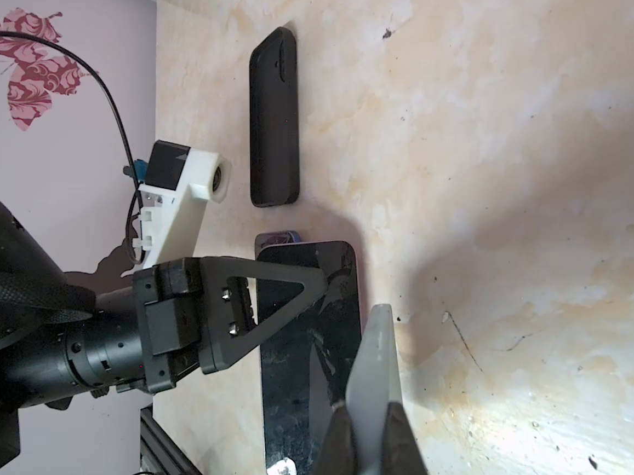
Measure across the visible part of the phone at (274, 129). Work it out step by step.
Physical size ~ 15.3 cm
Edge pixels: (273, 32), (275, 205)
Size in pixels = sqrt((275 - 273)**2 + (205 - 32)**2) = 173 px
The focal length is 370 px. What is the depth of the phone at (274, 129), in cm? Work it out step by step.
Depth = focal length * physical size / size in pixels = 370 * 15.3 / 173 = 32.7 cm
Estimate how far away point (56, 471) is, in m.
0.582
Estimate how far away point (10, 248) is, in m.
0.199
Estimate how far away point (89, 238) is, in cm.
61.9
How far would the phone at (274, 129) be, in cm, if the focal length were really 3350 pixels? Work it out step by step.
Depth = focal length * physical size / size in pixels = 3350 * 15.3 / 173 = 296.3 cm
